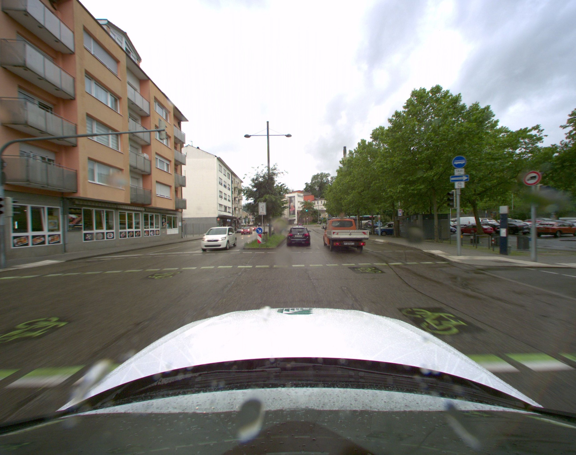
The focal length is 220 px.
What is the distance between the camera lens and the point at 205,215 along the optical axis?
45.8m

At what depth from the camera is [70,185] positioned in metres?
13.6

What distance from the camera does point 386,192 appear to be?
2100 centimetres

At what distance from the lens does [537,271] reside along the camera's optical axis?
720cm

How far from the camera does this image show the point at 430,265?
8377 mm

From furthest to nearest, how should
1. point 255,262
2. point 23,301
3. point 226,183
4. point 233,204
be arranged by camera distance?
point 233,204
point 226,183
point 255,262
point 23,301

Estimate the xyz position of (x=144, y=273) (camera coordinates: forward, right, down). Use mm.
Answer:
(7300, -4998, 1576)

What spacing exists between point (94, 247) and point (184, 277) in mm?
14632

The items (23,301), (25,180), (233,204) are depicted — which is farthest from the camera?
(233,204)

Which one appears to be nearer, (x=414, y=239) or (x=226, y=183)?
(x=414, y=239)

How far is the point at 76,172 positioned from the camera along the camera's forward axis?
541 inches

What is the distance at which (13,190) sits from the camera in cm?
1112

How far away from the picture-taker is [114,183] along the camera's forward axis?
17316 millimetres

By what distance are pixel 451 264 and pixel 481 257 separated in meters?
3.03

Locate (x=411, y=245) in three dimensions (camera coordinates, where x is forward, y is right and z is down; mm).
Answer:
(15149, 8431, 1320)

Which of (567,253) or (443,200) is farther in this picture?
(443,200)

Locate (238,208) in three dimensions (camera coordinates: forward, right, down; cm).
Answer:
(6724, -1668, -529)

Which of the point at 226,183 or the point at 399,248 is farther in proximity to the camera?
the point at 226,183

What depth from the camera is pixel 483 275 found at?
21.4 ft

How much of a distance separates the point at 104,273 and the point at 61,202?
9786mm

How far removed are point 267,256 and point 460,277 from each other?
7574mm

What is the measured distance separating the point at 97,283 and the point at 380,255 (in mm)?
11044

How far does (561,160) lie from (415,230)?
474 inches
